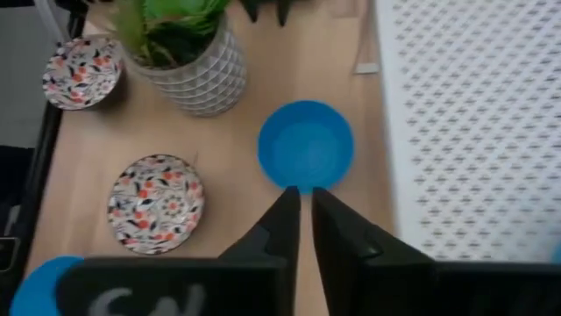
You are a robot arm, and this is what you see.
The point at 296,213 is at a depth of 7.9 centimetres.
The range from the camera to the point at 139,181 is 37.6 centimetres.
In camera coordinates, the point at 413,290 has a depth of 4.3 centimetres.
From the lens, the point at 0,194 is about 41.1 centimetres away.
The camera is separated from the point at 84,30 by 49.8 centimetres.
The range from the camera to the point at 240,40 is 45.9 centimetres.
